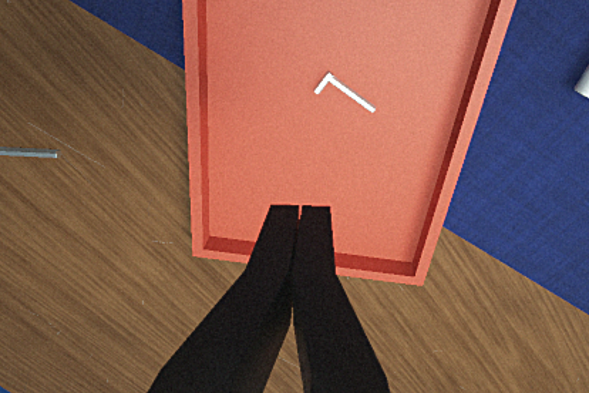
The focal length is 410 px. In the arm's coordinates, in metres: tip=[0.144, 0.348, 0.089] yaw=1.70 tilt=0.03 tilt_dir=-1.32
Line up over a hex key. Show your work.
Hex key: pixel (343, 88)
Spot straight below the gripper: (325, 94)
Offset right in the image ≈ 0.010 m
Offset up in the image ≈ 0.006 m
Image right, in the arm's axes = (cos(yaw), sin(yaw)) = (cos(1.70), sin(1.70)) = (-0.129, 0.992)
Image up, in the arm's axes = (-sin(yaw), cos(yaw)) = (-0.992, -0.129)
Move = offset right × image right + offset up × image up = 0.010 × (-0.129, 0.992) + 0.006 × (-0.992, -0.129) = (-0.007, 0.009) m
Target = tip + move = (0.144, 0.348) + (-0.007, 0.009) = (0.137, 0.357) m
Length of the move = √((-0.007)² + 0.009²) = 0.011 m
Already lined up (within 0.02 m)? 0.011 < 0.02, so yes
